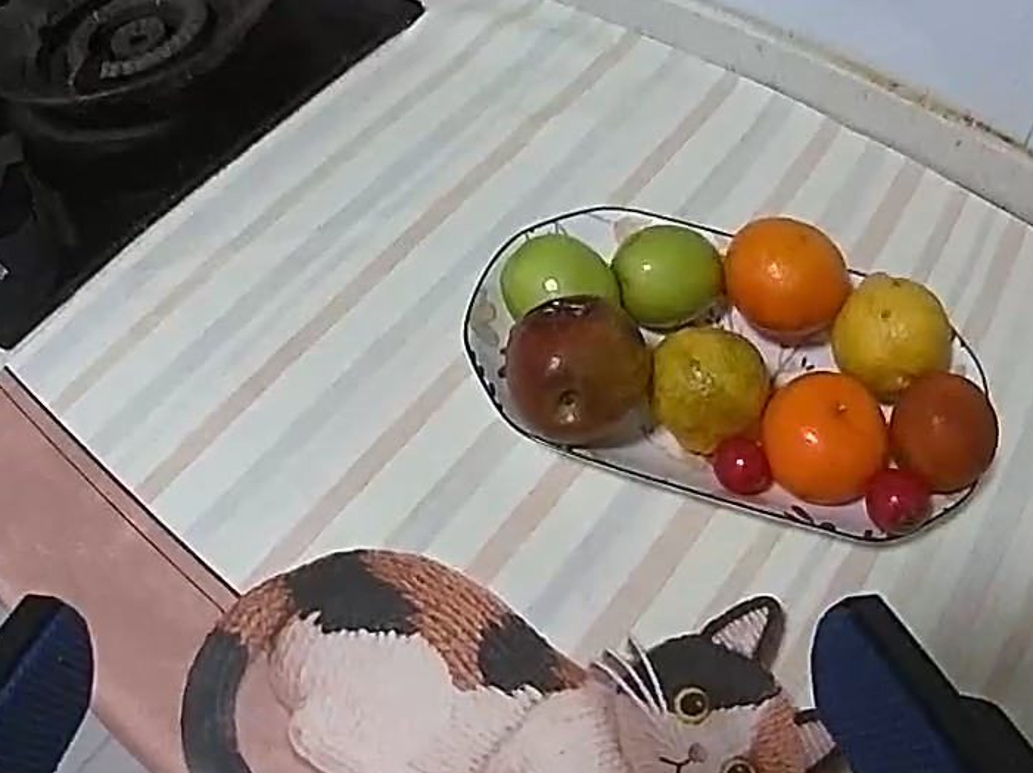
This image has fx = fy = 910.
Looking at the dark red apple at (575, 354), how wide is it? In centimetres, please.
6.3 centimetres.
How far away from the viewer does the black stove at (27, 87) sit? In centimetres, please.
60.0 centimetres.
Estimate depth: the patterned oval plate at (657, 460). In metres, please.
0.414 metres.
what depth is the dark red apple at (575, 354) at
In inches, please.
15.1 inches.
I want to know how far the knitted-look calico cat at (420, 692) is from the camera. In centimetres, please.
37.4 centimetres.
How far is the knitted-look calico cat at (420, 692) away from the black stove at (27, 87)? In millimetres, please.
507 millimetres.
